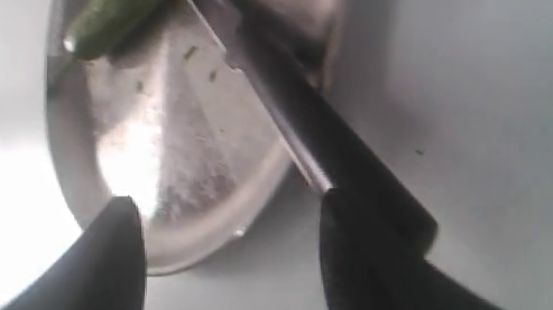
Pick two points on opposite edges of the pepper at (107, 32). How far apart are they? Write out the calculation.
Real size ≈ 3.1 cm
Edges: (82, 10), (122, 44)
Size in the image = √((122 - 82)² + (44 - 10)²) = 52 px
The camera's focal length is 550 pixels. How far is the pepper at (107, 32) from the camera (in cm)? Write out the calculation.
Distance = focal length · real size / size in the image = 550 · 3.1 / 52 = 32.8 cm
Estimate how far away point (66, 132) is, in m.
0.373
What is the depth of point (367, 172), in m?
0.150
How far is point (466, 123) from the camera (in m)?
0.184
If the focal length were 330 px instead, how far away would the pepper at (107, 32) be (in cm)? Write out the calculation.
Distance = focal length · real size / size in the image = 330 · 3.1 / 52 = 19.7 cm
